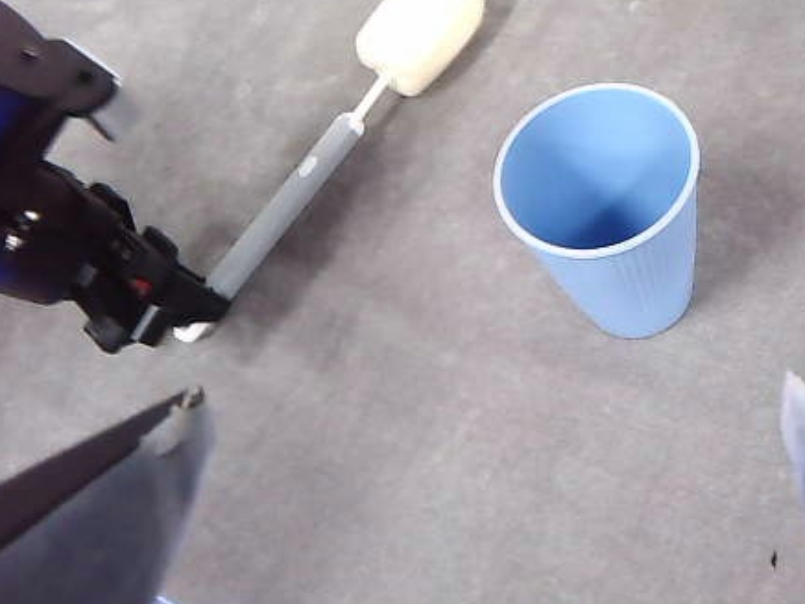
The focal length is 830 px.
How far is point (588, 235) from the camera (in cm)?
41.9
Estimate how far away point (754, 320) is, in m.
0.392
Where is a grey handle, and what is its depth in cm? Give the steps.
Position in the image: (346, 132)
Edge pixels: (217, 291), (353, 121)
Apparent span = sqrt((353 - 217)^2 + (291 - 121)^2) = 218 px
Real span: about 12.8 cm
Distance = focal length * real span / apparent span = 830 * 12.8 / 218 = 48.7 cm
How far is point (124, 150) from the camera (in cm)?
58.5
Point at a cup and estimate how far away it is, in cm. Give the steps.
Position in the image: (599, 165)
Edge pixels: (589, 317), (600, 84)
Apparent span = sqrt((600 - 589)^2 + (317 - 84)^2) = 233 px
Real span: about 10.5 cm
Distance = focal length * real span / apparent span = 830 * 10.5 / 233 = 37.4 cm
